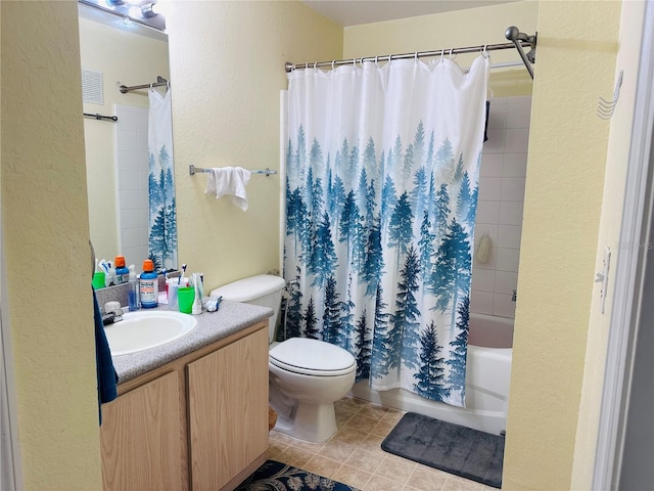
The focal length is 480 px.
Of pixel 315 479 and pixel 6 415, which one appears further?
pixel 315 479

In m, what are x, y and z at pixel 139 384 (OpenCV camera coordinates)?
(-0.59, 0.44, 1.53)

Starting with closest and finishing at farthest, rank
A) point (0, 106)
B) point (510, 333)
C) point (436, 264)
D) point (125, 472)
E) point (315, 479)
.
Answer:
point (0, 106) → point (125, 472) → point (315, 479) → point (436, 264) → point (510, 333)

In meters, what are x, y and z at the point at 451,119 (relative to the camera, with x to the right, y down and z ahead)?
(0.62, -0.63, 2.42)

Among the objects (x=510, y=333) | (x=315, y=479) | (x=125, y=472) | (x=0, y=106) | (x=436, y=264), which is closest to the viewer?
(x=0, y=106)

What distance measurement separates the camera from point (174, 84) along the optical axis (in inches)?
86.6

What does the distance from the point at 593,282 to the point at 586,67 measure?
478 millimetres

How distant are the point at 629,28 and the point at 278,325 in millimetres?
2454

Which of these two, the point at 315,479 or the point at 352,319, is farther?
the point at 352,319

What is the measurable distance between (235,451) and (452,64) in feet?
6.75

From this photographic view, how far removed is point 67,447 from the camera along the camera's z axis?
79 centimetres

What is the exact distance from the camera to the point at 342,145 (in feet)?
8.96

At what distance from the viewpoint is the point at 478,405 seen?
8.52 ft

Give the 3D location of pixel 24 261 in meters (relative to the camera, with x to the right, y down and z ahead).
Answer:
(-0.43, 0.02, 0.69)

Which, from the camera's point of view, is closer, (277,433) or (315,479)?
(315,479)

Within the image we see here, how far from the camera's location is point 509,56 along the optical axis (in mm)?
2896

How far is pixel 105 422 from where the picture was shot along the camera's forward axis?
1.43 meters

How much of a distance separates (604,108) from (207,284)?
6.36 ft

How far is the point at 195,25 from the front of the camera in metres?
2.26

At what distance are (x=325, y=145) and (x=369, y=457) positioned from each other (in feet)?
5.52

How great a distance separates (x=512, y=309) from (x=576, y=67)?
7.82 feet

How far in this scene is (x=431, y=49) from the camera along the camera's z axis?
3096 millimetres

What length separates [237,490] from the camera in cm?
206
